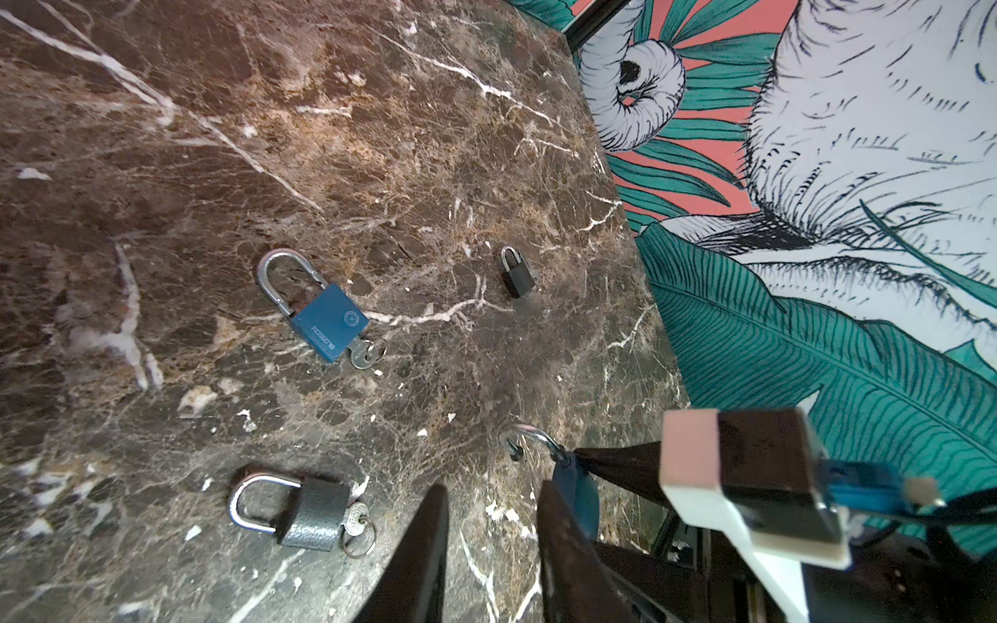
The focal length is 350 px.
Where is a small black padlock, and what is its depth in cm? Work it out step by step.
Location: (517, 275)
Edge pixels: (503, 246), (525, 293)
Span in the image = √((525 - 503)² + (293 - 246)²) = 52 px
Physical span ≈ 5.3 cm
Distance from the camera = focal length · physical span / span in the image = 350 · 5.3 / 52 = 35.7 cm
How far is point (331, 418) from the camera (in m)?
0.224
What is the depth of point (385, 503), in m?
0.234
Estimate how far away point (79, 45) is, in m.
0.185
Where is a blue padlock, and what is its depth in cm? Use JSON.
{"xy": [330, 323], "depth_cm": 22.3}
